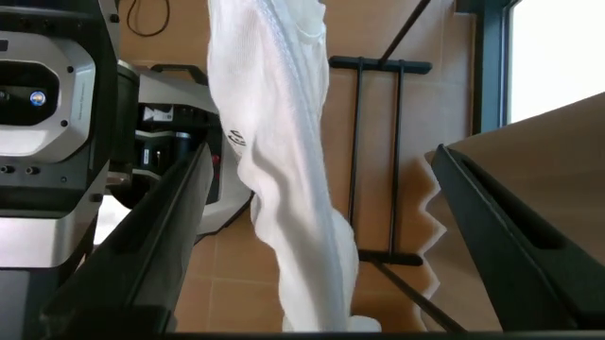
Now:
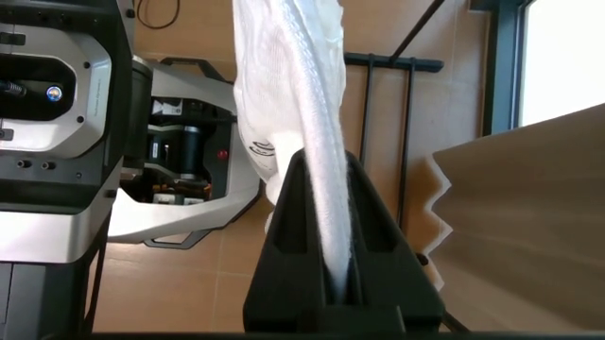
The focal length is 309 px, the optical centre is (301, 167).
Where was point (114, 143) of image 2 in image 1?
[100, 146]
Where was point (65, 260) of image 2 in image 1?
[49, 264]
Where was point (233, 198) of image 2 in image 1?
[225, 203]
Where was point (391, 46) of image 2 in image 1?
[380, 49]
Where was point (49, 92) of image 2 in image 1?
[33, 97]
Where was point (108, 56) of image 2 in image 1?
[92, 60]
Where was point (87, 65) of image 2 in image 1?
[70, 70]
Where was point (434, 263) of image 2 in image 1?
[429, 264]
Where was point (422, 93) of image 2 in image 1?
[411, 94]
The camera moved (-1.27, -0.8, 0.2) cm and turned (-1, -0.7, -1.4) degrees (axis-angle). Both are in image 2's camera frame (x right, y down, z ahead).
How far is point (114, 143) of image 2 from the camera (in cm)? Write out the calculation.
Match in image 1: (100, 146)
Lens distortion: small
Without the rotation = (100, 146) rotated by (1, 0.7, 1.4) degrees = (106, 136)
Shift in x = 106 - 114 = -8 px, too small to triangulate
Estimated depth ≈ 38.9 cm
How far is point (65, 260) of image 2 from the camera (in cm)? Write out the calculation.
Match in image 1: (49, 264)
Lens distortion: small
Without the rotation = (49, 264) rotated by (1, 0.7, 1.4) degrees = (54, 251)
Shift in x = 54 - 65 = -11 px
Pixels from centre = 54 - 301 = -247 px
Depth = (focal length * move right - pixels from centre * move ahead) / shift = (309 * (-1.27) - (-247) * 0.2) / (-11) = (-392.43 - (-49.4)) / (-11) = -343.03 / (-11) = 31.2 cm
